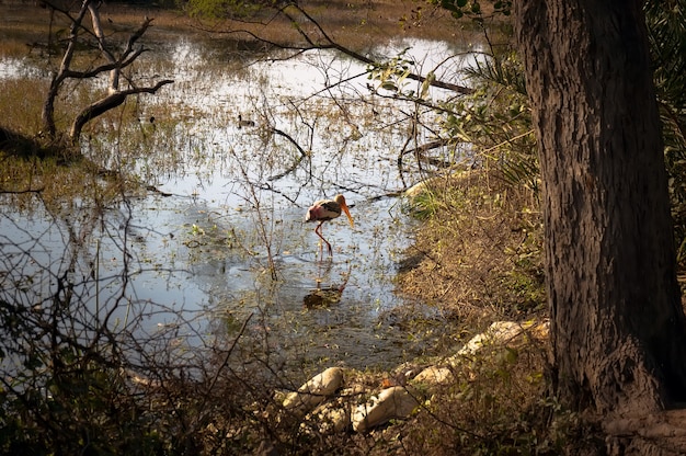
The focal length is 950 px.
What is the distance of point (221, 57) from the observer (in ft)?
74.3

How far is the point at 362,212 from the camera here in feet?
37.4

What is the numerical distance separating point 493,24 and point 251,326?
14647mm

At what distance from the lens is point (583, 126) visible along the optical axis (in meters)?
4.35

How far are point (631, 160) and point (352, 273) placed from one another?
513 centimetres

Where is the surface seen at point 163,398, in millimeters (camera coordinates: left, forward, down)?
(757, 4000, 720)

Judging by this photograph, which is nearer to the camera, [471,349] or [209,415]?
[209,415]

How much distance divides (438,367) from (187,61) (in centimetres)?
1775

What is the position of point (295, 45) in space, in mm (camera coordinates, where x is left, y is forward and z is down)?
(1133, 22500, -4336)

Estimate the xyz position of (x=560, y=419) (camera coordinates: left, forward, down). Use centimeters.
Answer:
(-96, 418, 84)

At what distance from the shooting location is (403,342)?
7.45 metres

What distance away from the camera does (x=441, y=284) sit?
808 cm

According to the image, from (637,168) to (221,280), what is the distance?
506 cm

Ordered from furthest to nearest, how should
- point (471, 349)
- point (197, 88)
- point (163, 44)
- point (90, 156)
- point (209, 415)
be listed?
1. point (163, 44)
2. point (197, 88)
3. point (90, 156)
4. point (471, 349)
5. point (209, 415)

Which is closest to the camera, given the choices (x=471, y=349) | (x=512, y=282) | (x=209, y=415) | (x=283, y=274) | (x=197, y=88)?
(x=209, y=415)

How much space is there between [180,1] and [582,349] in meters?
18.7

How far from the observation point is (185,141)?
14.1 m

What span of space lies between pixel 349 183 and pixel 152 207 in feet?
9.65

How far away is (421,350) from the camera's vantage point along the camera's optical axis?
285 inches

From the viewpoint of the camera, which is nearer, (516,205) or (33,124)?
(516,205)

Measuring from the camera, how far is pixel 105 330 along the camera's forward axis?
12.8ft

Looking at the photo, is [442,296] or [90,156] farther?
[90,156]

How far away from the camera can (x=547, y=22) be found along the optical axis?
441 centimetres
